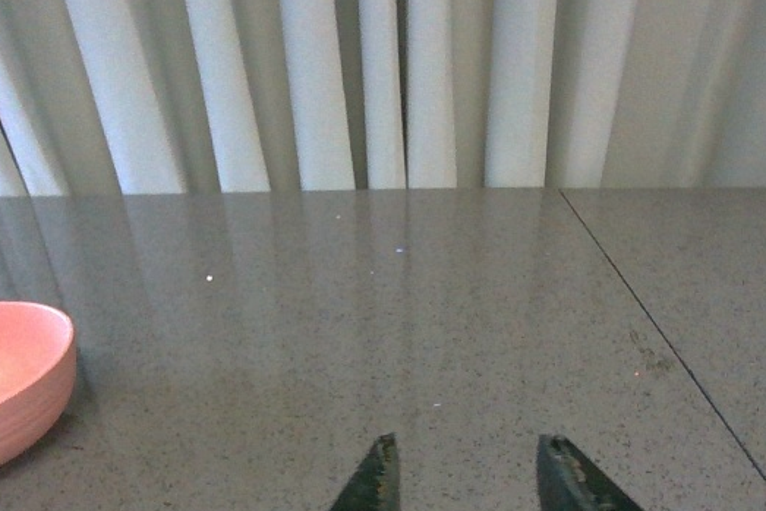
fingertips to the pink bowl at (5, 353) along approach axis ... 23.3 cm
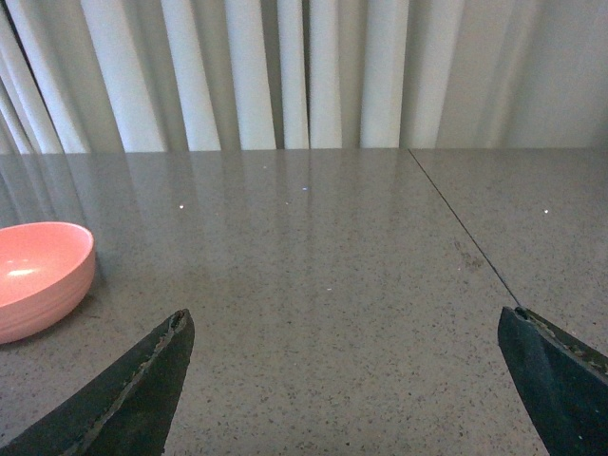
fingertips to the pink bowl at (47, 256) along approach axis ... 23.4 cm
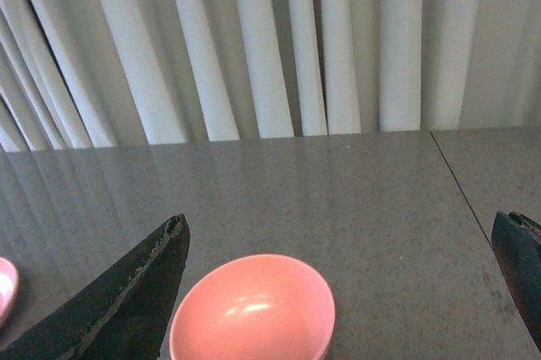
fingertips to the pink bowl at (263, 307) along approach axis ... 15.9 cm
